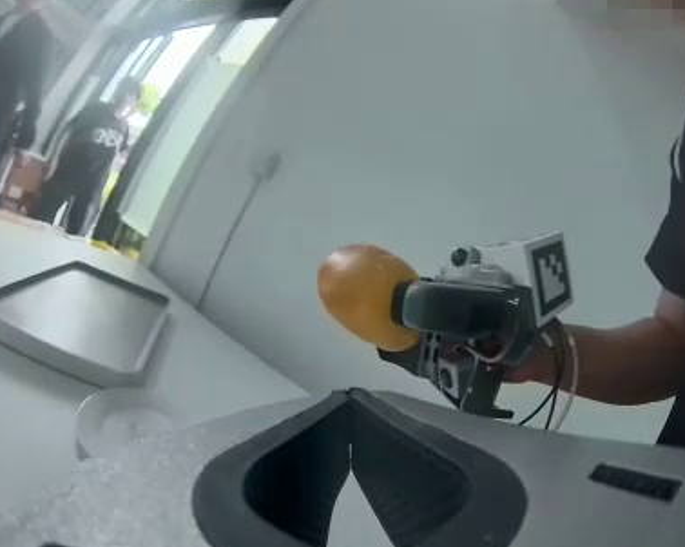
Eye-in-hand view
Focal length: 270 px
<question>In terms of depth, which comes first from the camera: the plate at (124,422) or the food at (365,296)?</question>
<answer>The food</answer>
<question>The spot at pixel (435,107) or the spot at pixel (276,374): which one is farther away from the camera?</question>
<answer>The spot at pixel (435,107)</answer>
<question>Depth to the spot at pixel (84,285), please. [cm]</question>
<answer>45.2 cm</answer>
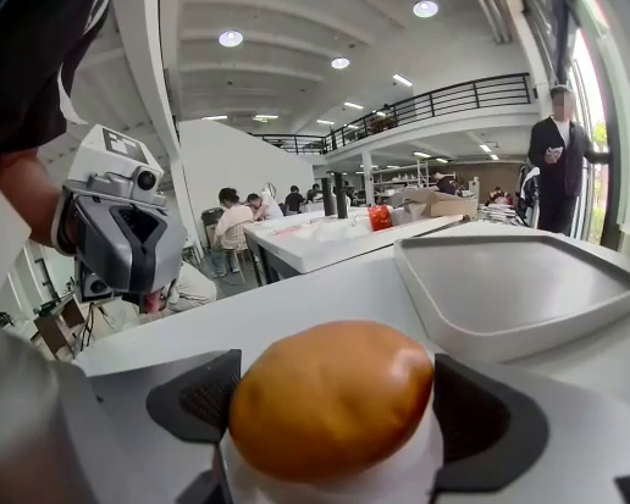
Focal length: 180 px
<question>In terms of depth, which comes first from the camera: the spot at pixel (266,160) or the spot at pixel (200,183)?</question>
<answer>The spot at pixel (200,183)</answer>
<question>The spot at pixel (270,160) or the spot at pixel (242,208): which one is farther away from the camera?</question>
<answer>The spot at pixel (270,160)</answer>
<question>Depth to the spot at pixel (477,169), please. [cm]</question>
<answer>435.9 cm</answer>
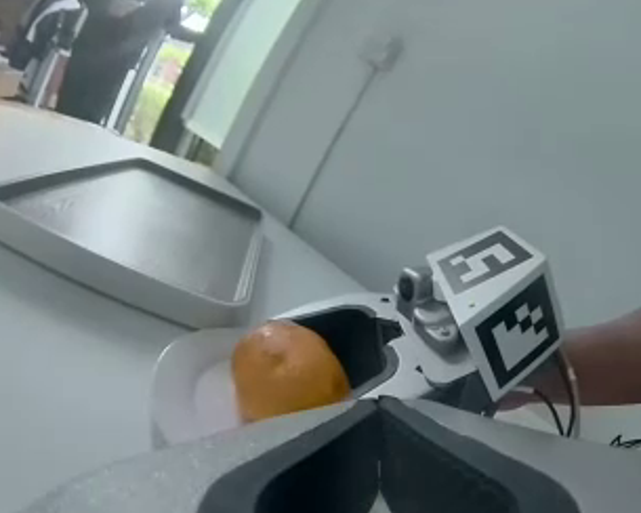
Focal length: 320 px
<question>In terms of depth, which comes first from the camera: the spot at pixel (246,219) or the bun at (286,368)?</question>
<answer>The bun at (286,368)</answer>
<question>The spot at pixel (610,211) or the spot at pixel (154,133): which one is farther away from the camera?</question>
<answer>The spot at pixel (154,133)</answer>
<question>Depth to the spot at pixel (360,217), please. [cm]</question>
<answer>75.2 cm</answer>
